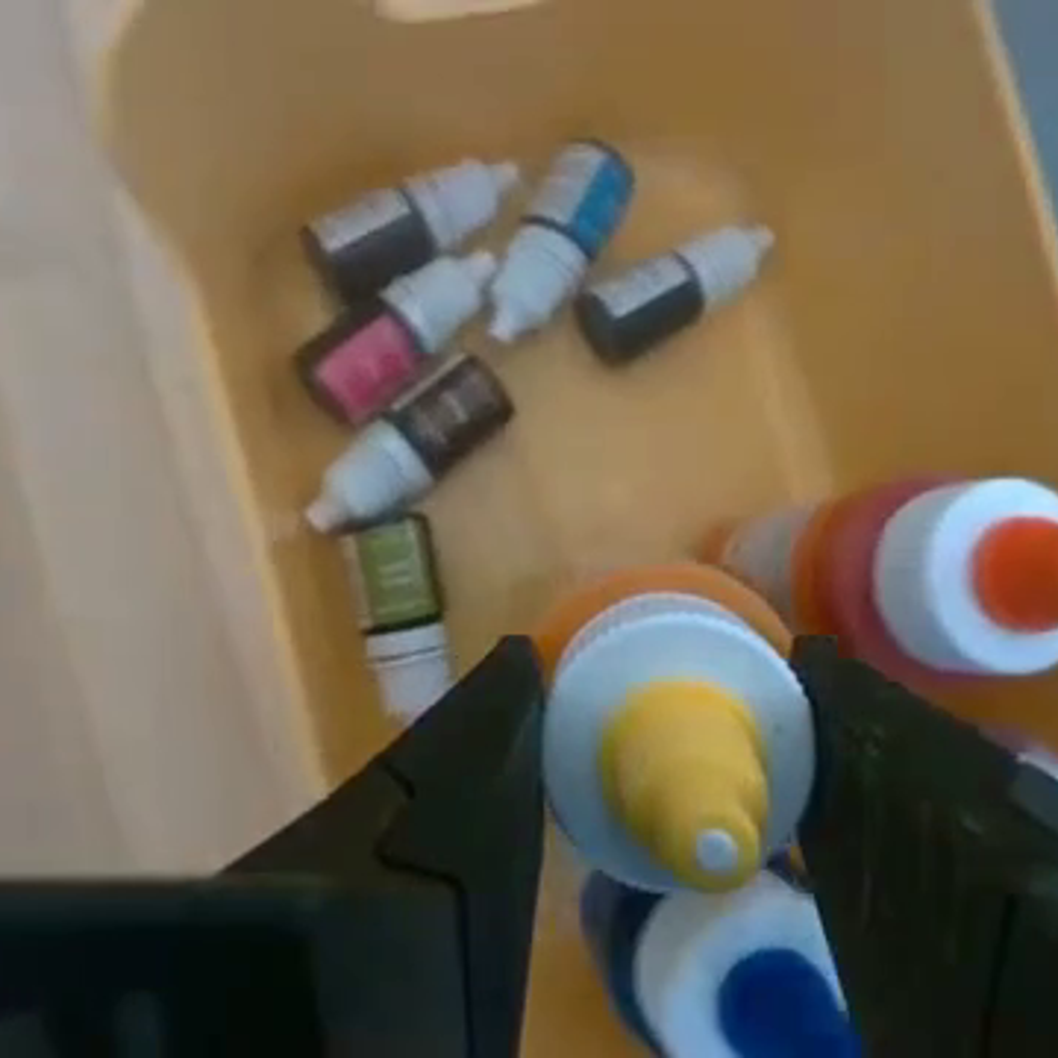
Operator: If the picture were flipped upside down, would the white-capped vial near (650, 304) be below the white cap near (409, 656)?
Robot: yes
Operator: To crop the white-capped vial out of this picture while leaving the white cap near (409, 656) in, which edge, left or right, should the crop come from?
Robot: right
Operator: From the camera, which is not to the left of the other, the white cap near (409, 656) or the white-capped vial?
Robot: the white-capped vial
